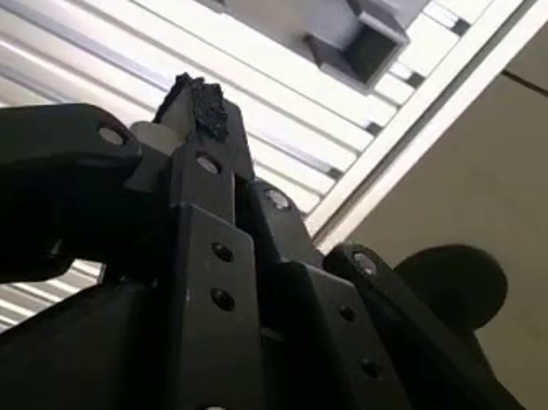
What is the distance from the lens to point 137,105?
0.386 m

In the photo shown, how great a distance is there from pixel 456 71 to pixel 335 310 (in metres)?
0.342

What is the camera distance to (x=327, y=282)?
10.0cm

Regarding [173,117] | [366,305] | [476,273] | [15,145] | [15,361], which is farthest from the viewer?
[476,273]

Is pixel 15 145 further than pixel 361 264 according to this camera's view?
No

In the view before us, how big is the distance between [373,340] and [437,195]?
1.460 meters

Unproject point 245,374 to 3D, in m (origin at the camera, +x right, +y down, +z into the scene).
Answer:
(-0.003, 0.019, 0.074)

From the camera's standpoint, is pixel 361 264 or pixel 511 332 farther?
pixel 511 332

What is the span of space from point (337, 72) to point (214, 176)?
24.2 cm

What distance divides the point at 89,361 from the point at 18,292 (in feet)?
1.415

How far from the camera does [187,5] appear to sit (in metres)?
0.352

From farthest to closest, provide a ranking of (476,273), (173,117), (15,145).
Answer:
(476,273), (173,117), (15,145)

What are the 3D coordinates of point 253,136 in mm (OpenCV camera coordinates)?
(-14, -43, 413)

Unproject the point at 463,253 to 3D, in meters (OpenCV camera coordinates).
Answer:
(0.443, 0.111, 1.635)

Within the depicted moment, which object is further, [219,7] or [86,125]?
[219,7]

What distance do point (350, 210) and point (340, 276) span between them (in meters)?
0.348

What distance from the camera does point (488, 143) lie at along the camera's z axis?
1.442m

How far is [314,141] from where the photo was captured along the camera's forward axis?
422 mm

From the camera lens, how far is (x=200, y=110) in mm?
141

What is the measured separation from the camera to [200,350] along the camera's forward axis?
73 mm

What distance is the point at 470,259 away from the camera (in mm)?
1650

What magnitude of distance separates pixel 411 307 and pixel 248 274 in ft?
0.112

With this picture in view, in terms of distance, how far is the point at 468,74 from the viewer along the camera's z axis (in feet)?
1.331
